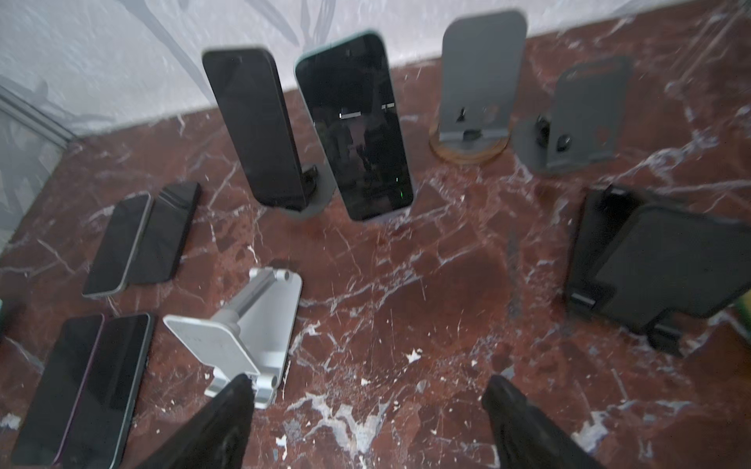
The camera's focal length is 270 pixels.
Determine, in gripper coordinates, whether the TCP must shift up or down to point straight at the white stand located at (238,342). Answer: down
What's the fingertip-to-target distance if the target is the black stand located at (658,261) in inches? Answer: 8.2
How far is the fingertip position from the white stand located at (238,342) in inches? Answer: 5.7
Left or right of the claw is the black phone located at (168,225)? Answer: left
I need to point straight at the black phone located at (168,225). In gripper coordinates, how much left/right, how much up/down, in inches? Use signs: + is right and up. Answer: (-10.9, -2.7)
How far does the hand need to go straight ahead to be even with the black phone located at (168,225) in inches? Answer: 11.2
